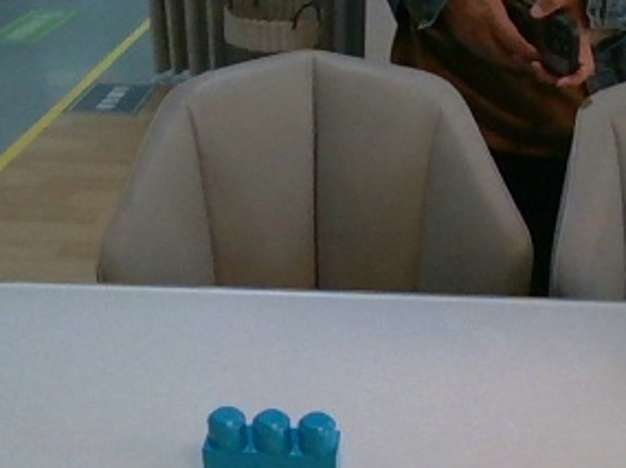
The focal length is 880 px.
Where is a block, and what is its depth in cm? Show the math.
Position in the image: (269, 458)
Endpoints: (203, 448), (336, 455)
Span in the image = sqrt((336 - 203)^2 + (455 - 448)^2) = 133 px
Actual span ≈ 9.5 cm
Distance from the camera = focal length * actual span / span in the image = 880 * 9.5 / 133 = 62.9 cm
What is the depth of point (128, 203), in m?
0.94
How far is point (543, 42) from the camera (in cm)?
101.1
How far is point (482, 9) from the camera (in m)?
1.01
